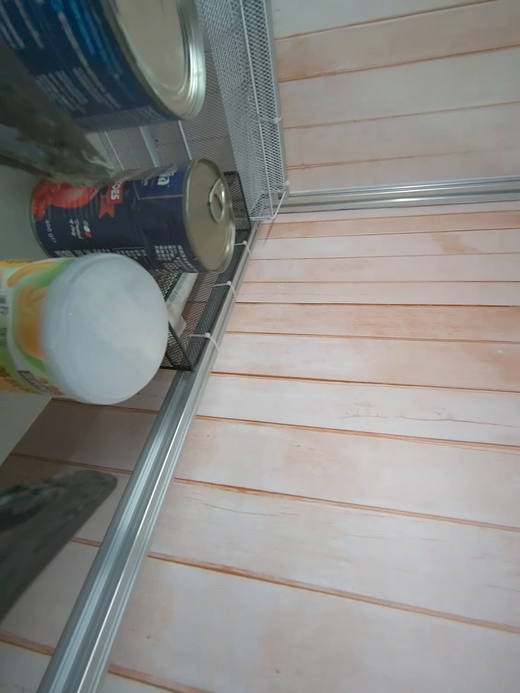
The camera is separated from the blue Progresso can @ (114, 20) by 3.8 inches.
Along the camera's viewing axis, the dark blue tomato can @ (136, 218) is 6.7 inches out.
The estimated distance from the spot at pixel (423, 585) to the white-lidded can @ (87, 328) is 12.5 inches.
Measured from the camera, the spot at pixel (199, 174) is 6.7 inches away.
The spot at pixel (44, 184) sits 7.3 inches from the camera.
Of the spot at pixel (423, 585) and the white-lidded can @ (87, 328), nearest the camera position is the white-lidded can @ (87, 328).
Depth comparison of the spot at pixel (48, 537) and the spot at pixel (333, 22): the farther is the spot at pixel (333, 22).
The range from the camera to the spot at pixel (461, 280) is 17.6 inches.
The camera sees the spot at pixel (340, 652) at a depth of 9.6 inches.
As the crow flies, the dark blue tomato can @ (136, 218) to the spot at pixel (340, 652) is 13.6 inches.
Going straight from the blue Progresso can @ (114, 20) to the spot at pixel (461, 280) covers 19.5 inches.
